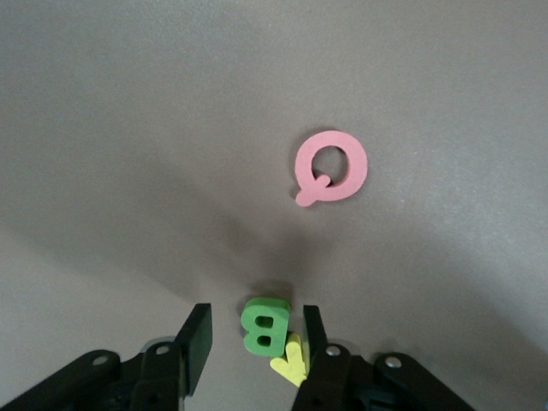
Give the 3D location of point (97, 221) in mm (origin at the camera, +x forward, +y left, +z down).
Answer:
(172, 94, 6)

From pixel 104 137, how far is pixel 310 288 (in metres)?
0.128

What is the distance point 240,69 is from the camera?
0.148 metres

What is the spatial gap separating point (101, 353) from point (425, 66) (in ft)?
0.552

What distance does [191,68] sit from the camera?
0.149m

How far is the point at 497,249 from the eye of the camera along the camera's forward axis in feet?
0.532

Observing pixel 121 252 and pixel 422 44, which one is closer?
pixel 422 44

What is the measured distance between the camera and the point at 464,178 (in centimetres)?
15.4

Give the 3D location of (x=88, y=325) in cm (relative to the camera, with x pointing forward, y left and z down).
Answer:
(19.0, 10.8, 6.7)

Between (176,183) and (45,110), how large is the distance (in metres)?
0.071

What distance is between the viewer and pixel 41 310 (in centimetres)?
18.9

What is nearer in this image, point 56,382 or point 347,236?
point 56,382

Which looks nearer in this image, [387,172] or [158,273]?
[387,172]

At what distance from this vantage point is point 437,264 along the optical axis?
16.6cm

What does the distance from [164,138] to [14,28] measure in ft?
0.265

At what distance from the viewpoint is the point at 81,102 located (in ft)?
0.512

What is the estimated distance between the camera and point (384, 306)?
17.4 cm
